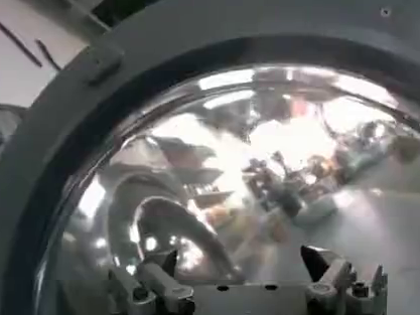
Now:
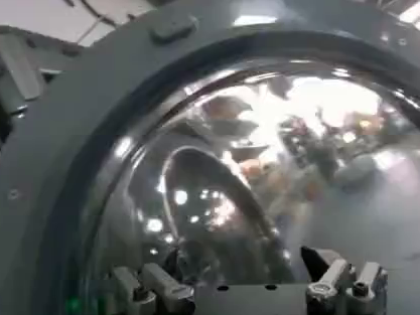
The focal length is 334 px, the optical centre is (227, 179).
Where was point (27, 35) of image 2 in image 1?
[20, 111]
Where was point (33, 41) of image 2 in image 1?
[24, 115]
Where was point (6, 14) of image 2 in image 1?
out of view
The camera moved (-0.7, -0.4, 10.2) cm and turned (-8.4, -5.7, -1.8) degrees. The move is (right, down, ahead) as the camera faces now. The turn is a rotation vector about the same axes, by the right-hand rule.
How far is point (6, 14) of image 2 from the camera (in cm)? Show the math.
Same point in image 1: out of view, so can't triangulate
Depth by eye ~ 177.3 cm
